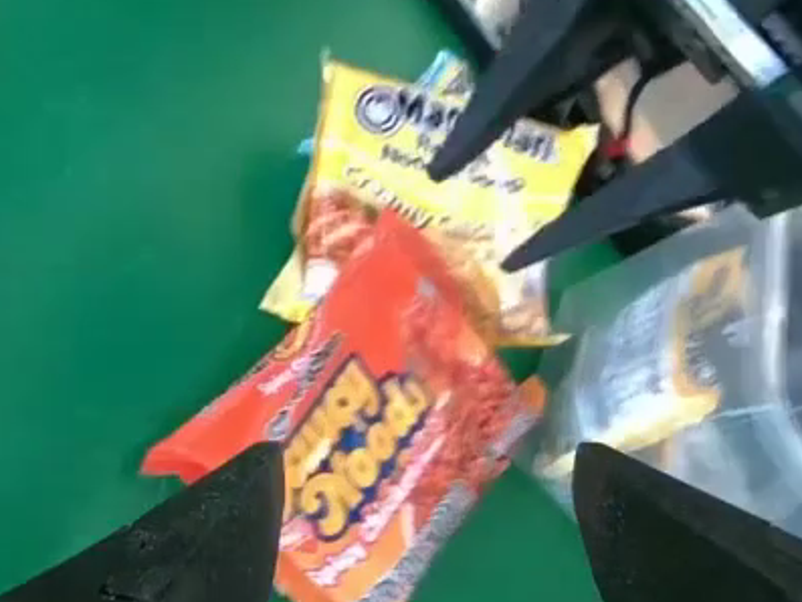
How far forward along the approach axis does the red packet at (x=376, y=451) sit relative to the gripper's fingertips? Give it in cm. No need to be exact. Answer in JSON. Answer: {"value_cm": 13}
